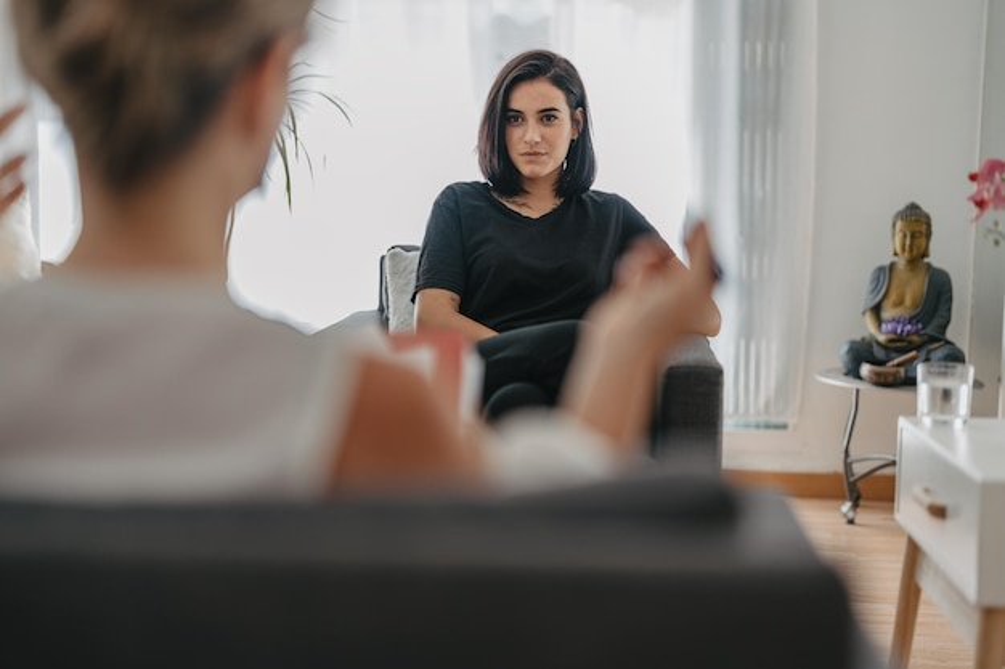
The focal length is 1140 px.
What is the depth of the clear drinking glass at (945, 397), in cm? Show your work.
Endpoints: (945, 362), (945, 422)
True span: about 11.3 cm
Span in the image = 422 - 362 = 60 px
Distance = focal length * true span / span in the image = 1140 * 11.3 / 60 = 214.7 cm
